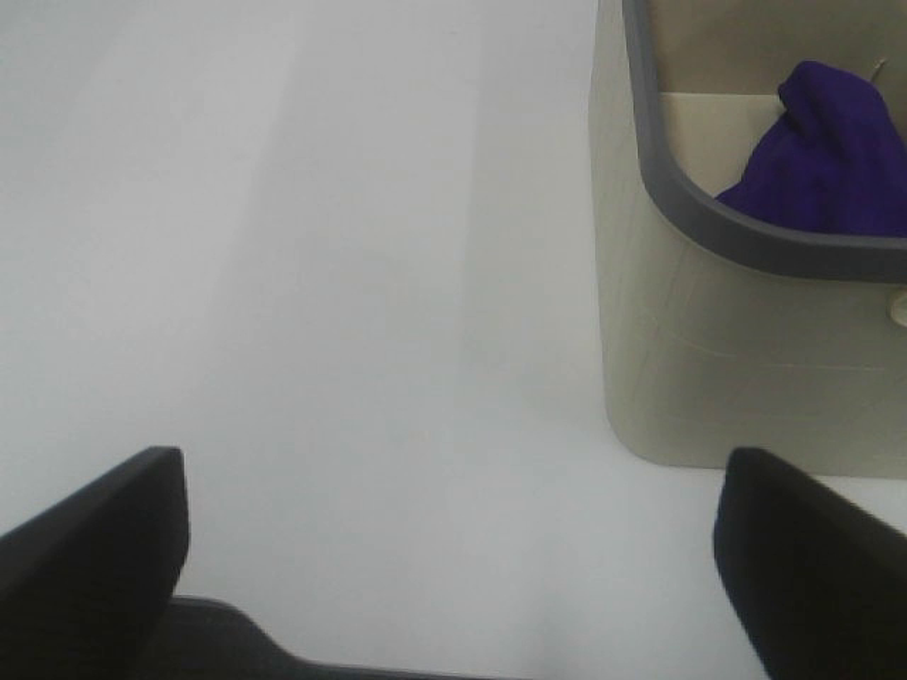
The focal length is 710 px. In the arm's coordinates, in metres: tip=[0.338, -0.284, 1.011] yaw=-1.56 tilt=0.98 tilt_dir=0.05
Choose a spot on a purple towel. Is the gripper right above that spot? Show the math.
Purple towel: at (835, 162)
Going straight down, the gripper lands: below the image
Gap right in the image: about 0.231 m
Gap up in the image: about 0.284 m
Image right, in the arm's axes = (cos(yaw), sin(yaw)) = (cos(-1.56), sin(-1.56)) = (0.011, -1.000)
Image up, in the arm's axes = (-sin(yaw), cos(yaw)) = (1.000, 0.011)
Move = gap right * image right + gap up * image up = 0.231 * (0.011, -1.000) + 0.284 * (1.000, 0.011) = (0.287, -0.228) m
New position = tip + move = (0.338, -0.284) + (0.287, -0.228) = (0.625, -0.512) m
Distance to move = sqrt(0.287^2 + (-0.228)^2) = 0.367 m
Lined up (within 0.02 m)? 0.367 >= 0.02, so no
